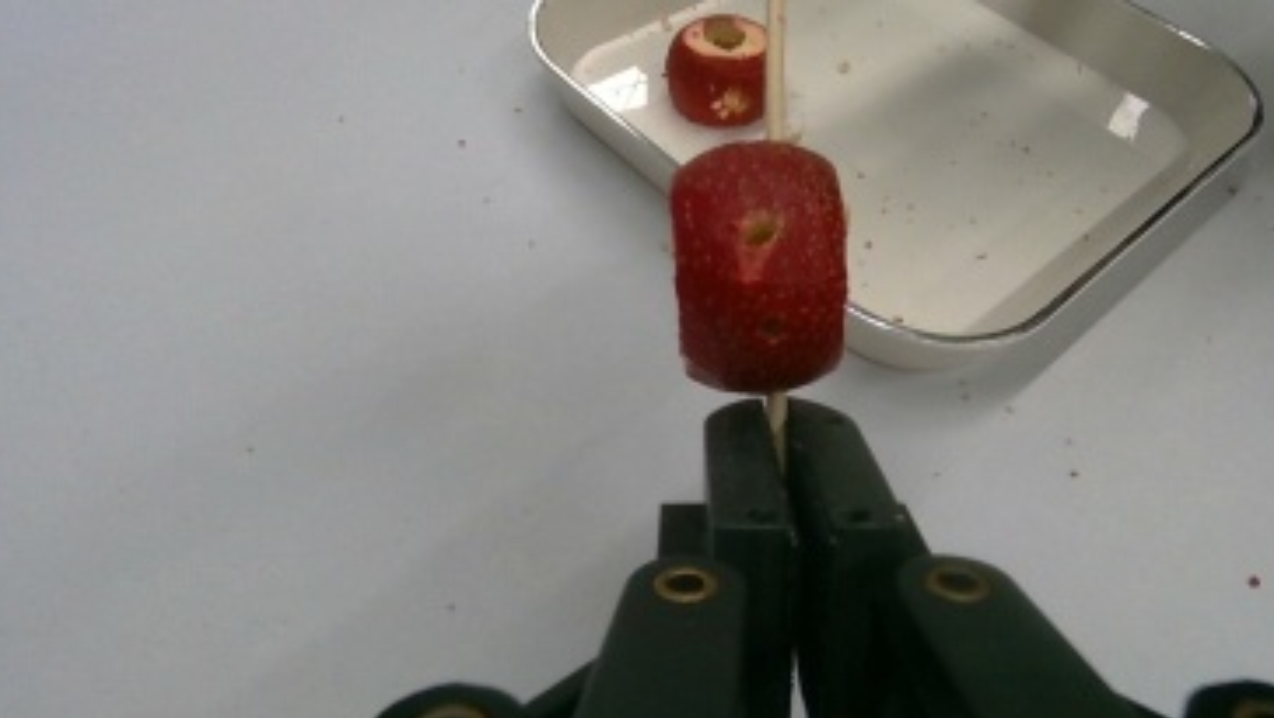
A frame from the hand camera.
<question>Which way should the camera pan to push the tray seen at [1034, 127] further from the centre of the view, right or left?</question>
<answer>left</answer>
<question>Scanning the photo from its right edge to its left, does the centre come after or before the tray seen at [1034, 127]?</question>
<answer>after</answer>
